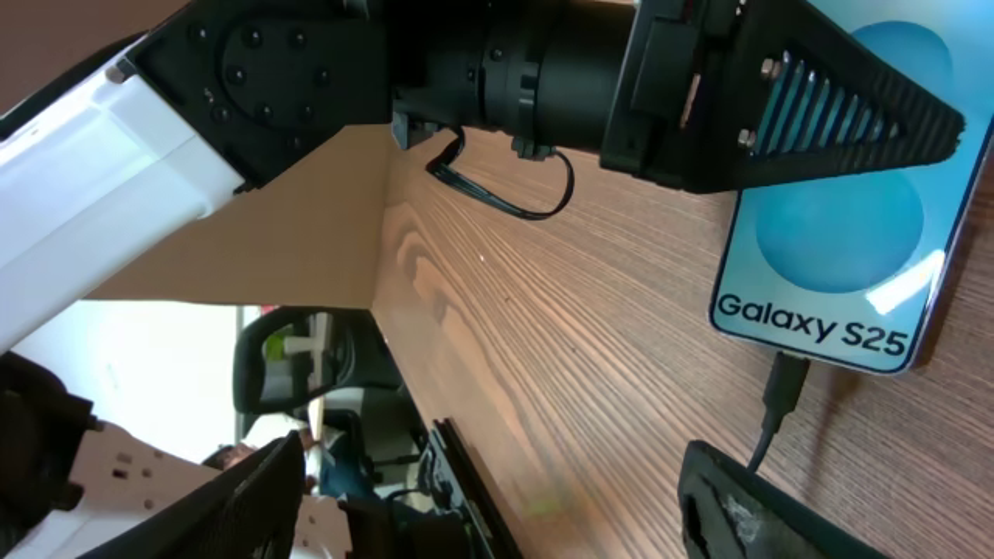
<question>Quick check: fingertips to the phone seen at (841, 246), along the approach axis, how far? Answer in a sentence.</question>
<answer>The fingertips would come level with the phone seen at (841, 246) after a forward move of 0.109 metres.</answer>
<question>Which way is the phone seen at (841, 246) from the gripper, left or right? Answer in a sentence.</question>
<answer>The phone seen at (841, 246) lies to the gripper's right.</answer>
